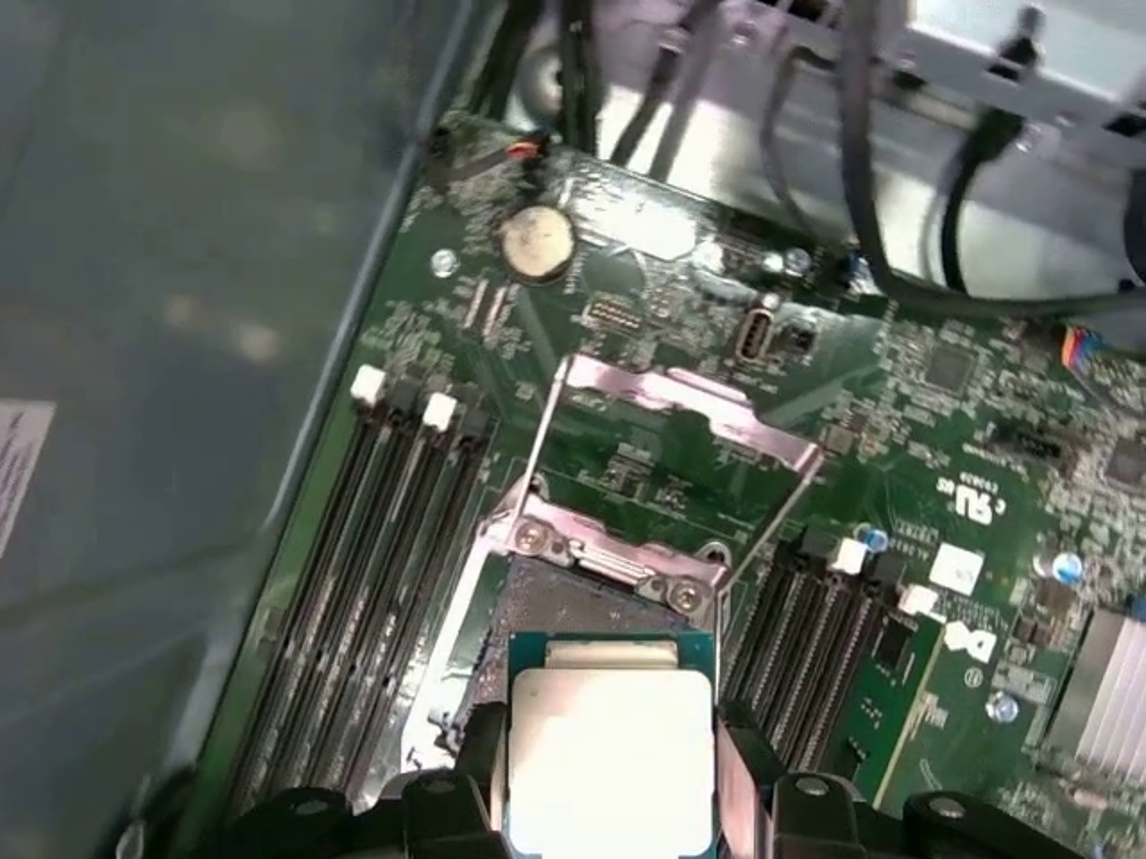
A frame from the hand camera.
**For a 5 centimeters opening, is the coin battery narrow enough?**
yes

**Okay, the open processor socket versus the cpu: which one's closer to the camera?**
cpu

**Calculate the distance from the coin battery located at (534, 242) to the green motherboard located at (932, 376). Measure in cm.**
12.1

